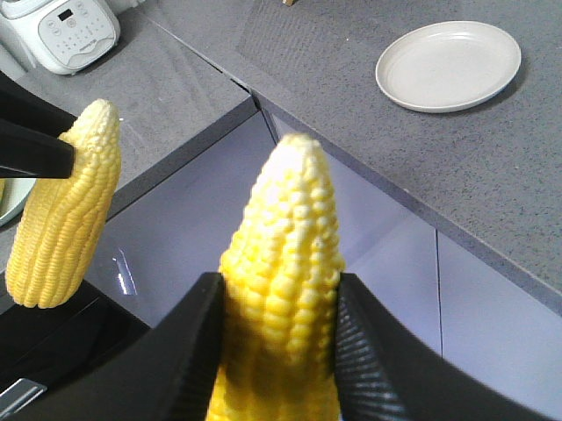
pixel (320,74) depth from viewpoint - 73.7 centimeters
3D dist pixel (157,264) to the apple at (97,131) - apple not visible
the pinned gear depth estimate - not in frame
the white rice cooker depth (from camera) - 92.7 centimeters
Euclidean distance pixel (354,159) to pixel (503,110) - 19.9 centimeters
